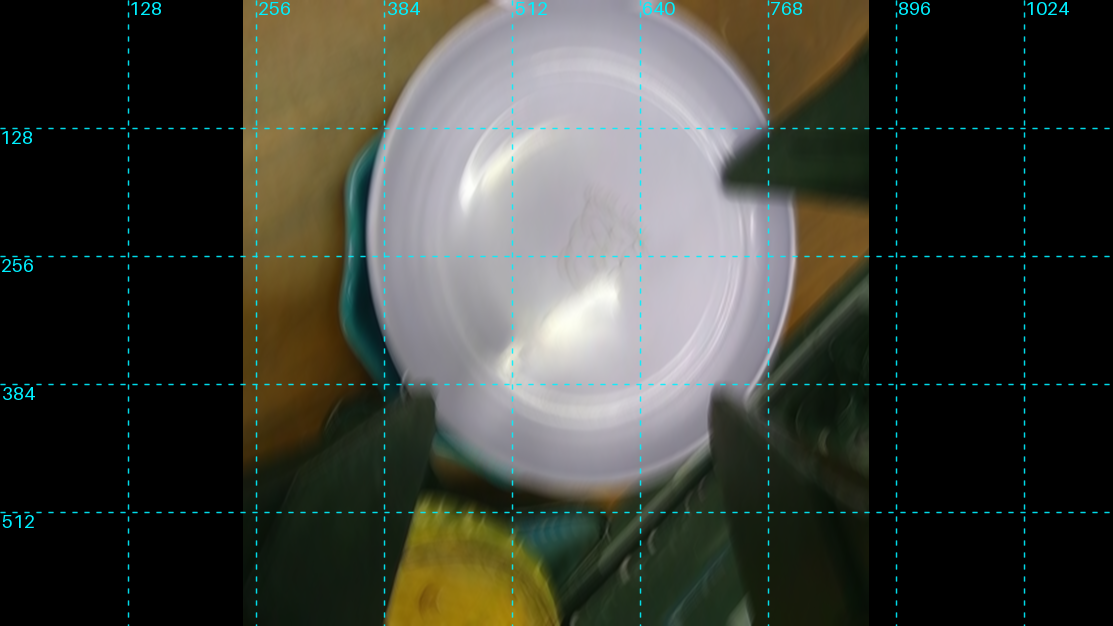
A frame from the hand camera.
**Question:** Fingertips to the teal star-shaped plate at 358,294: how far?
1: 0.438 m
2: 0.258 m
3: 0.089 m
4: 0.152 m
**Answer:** 3

